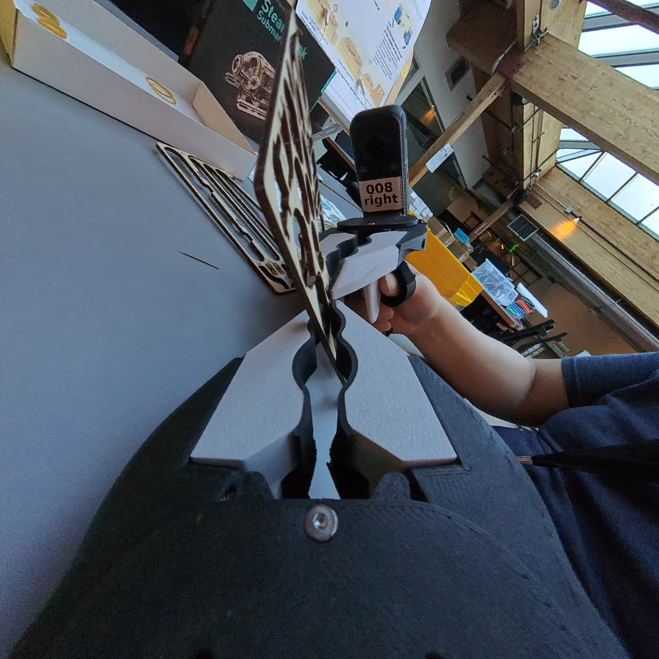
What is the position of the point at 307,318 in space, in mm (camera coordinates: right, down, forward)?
(-9, -5, 118)

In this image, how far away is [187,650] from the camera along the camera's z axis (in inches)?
1.48

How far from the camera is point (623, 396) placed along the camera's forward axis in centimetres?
29.1

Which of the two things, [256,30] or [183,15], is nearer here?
[256,30]

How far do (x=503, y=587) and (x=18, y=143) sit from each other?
253 mm

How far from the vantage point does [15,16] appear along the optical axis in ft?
0.54

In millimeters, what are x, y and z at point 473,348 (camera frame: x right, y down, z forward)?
(175, 23, 337)

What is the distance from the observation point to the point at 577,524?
225 mm

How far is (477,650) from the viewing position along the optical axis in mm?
37

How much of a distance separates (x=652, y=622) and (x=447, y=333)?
0.24 m

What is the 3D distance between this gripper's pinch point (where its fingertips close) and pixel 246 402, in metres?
0.09

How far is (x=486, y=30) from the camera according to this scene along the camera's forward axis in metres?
4.05

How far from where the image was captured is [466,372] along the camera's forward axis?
0.35 m

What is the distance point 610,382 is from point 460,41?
20.485 feet

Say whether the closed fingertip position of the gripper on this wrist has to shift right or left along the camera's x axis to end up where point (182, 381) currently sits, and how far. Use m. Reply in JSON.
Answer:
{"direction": "left", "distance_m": 0.065}

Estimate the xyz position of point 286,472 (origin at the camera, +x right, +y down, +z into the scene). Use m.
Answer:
(-0.012, 0.039, 0.076)

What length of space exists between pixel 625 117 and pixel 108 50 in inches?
207.39

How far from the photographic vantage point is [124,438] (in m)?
0.10

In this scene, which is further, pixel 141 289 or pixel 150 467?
pixel 141 289

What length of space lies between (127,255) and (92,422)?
9.2cm

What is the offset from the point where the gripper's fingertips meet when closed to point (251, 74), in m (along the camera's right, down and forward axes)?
(-0.115, -0.365, 0.259)

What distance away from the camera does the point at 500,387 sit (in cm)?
35.1

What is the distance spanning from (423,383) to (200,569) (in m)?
0.07

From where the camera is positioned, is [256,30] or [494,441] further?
[256,30]

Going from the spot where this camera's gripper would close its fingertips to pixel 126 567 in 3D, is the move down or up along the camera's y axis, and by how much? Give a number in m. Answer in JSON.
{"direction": "down", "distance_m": 0.053}

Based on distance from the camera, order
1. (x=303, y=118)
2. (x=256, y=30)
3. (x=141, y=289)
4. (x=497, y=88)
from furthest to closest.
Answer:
(x=497, y=88) > (x=256, y=30) > (x=141, y=289) > (x=303, y=118)

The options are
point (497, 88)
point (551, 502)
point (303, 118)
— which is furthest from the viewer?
point (497, 88)
